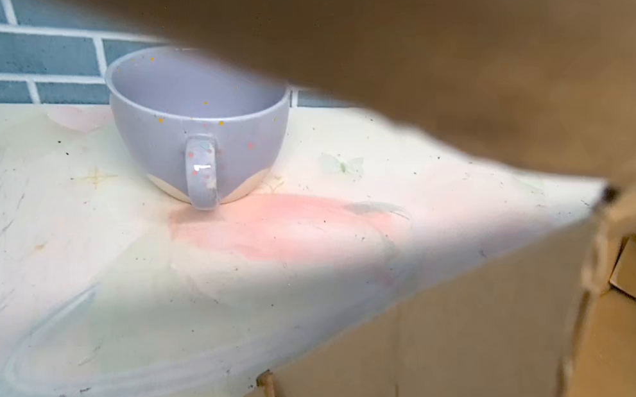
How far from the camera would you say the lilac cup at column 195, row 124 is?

around 0.276 m

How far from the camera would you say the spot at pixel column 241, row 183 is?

around 0.320 m

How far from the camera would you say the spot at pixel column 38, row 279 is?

around 0.275 m

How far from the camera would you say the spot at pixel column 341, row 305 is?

around 0.274 m

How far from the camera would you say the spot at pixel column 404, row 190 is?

around 0.386 m

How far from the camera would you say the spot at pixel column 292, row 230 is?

around 0.329 m

